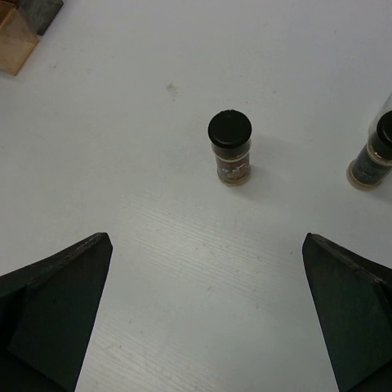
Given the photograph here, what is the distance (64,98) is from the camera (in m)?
0.467

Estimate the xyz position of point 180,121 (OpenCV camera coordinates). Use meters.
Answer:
(-0.021, -0.099, 0.425)

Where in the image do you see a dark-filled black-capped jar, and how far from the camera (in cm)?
(383, 150), 28.2 cm

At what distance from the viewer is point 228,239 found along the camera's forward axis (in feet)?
1.198

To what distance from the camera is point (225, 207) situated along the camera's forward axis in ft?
1.240

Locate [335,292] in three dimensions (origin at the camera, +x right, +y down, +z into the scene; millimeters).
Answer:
(48, 33, 109)

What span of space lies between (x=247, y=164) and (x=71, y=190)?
0.744 feet

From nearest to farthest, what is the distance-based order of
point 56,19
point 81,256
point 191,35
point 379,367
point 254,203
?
point 379,367
point 81,256
point 254,203
point 191,35
point 56,19

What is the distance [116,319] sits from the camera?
355 millimetres

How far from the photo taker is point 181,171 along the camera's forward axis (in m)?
0.401

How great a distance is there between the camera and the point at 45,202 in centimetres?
41.6

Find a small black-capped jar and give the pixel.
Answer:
(228, 147)

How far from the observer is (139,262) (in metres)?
0.372

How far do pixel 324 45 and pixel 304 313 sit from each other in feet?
1.141

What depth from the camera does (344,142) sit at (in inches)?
15.04

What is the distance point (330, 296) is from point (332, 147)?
0.308 meters

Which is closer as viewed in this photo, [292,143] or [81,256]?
[81,256]

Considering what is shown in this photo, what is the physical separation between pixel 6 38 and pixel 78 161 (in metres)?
0.213

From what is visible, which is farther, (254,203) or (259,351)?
(254,203)
